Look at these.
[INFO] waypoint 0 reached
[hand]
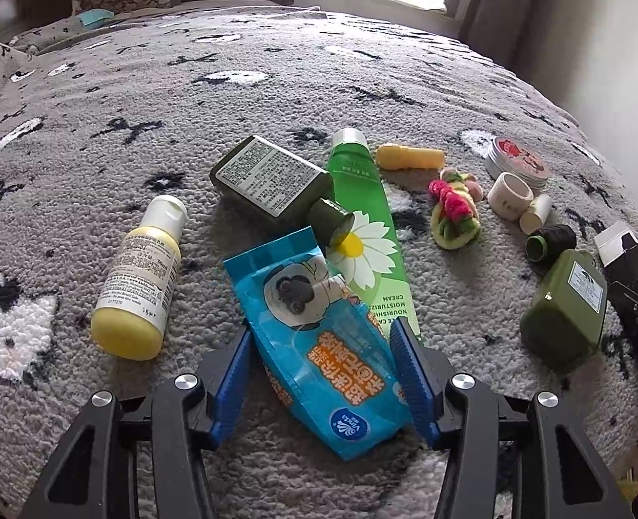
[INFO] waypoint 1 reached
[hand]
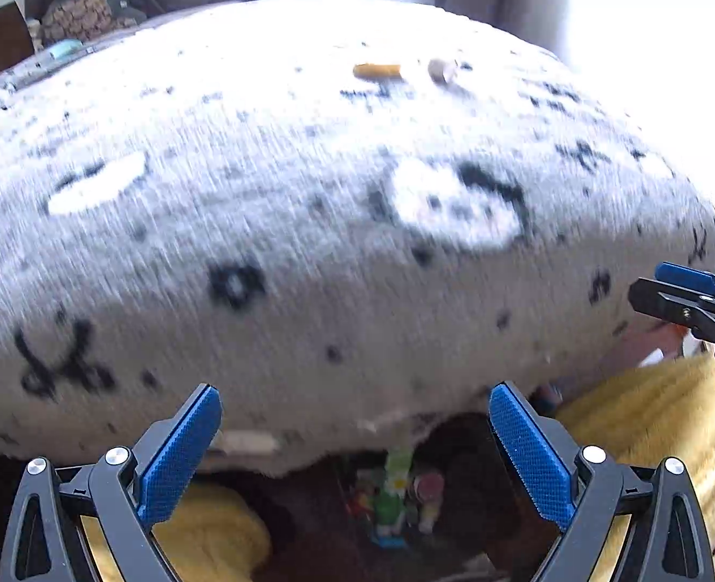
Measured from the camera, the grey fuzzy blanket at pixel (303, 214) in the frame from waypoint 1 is 16.8 centimeters away.
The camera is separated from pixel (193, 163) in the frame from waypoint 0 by 19.3 centimeters.
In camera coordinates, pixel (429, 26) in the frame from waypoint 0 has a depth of 118.2 centimeters.
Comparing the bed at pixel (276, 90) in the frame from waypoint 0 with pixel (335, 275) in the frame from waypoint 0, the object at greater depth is the bed at pixel (276, 90) in the frame from waypoint 0.
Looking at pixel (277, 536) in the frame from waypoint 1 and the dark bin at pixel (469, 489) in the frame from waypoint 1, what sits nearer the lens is pixel (277, 536) in the frame from waypoint 1.
